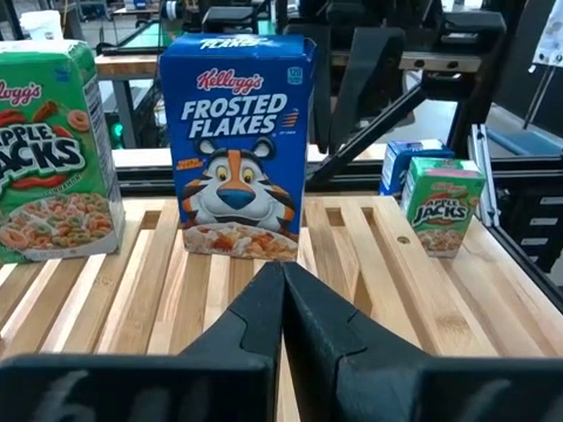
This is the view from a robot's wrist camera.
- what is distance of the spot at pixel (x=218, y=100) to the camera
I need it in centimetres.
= 18.6
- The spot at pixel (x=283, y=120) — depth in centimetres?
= 19.5
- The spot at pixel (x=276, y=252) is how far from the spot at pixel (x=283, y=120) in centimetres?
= 8.6
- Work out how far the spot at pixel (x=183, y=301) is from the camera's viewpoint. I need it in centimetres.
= 20.8
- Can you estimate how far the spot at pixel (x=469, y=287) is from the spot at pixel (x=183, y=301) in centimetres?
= 37.4
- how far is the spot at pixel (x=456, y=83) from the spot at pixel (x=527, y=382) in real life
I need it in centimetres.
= 26.9
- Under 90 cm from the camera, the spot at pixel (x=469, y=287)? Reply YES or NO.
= YES
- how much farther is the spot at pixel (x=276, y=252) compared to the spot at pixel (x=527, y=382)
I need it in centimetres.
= 20.3
